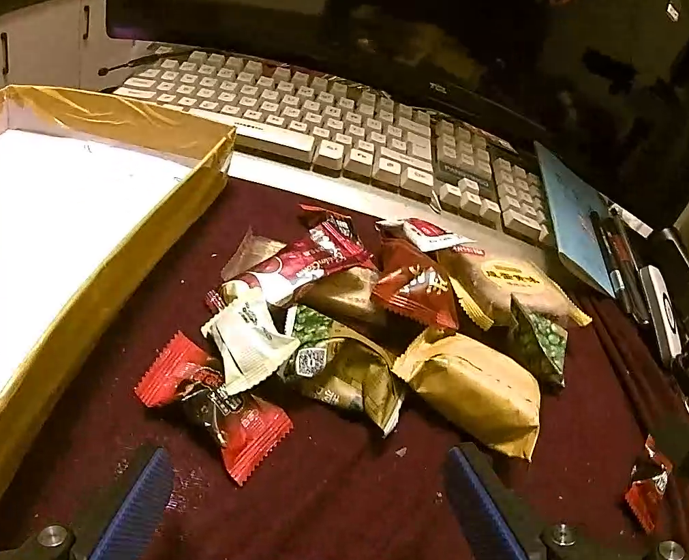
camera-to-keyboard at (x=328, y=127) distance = 337 mm.
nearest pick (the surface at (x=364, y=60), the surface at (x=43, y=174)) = The surface at (x=43, y=174).
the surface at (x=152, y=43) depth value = 369 mm.
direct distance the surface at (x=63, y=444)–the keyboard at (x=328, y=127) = 298 mm.
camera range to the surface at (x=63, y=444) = 129 mm.
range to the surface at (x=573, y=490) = 188 mm.
